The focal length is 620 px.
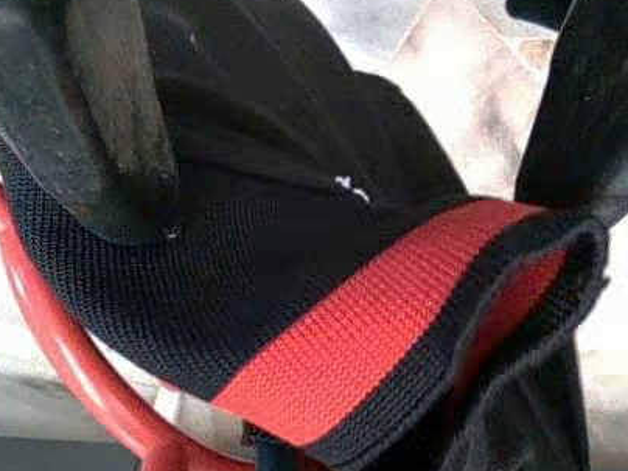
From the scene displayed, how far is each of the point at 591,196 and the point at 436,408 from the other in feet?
0.120

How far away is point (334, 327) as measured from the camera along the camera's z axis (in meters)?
0.081

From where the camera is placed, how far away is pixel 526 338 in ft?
0.274

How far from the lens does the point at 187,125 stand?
0.116 metres

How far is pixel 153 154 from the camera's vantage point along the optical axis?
0.090 meters

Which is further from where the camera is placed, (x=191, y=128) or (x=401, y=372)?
(x=191, y=128)

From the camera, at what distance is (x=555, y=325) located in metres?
0.082

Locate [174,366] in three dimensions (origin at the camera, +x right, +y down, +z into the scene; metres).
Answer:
(-0.021, 0.019, 0.091)

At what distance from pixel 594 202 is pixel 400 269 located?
0.030 metres

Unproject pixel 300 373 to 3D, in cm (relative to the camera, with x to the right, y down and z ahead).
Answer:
(-0.2, 1.9, 8.3)

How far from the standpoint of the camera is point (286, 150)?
12.3 cm

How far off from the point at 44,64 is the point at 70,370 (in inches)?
2.67

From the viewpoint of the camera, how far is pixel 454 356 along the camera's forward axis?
0.250ft

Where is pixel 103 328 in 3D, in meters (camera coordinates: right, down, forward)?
(-0.032, 0.014, 0.095)

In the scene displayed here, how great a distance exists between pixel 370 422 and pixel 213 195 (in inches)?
1.85

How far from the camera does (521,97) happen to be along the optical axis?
845 mm

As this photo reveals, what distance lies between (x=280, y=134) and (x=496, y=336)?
62 millimetres

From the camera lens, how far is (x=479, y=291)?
0.246ft

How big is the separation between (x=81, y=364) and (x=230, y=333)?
1.58 inches

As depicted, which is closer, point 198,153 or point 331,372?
point 331,372

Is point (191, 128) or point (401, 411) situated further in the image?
point (191, 128)
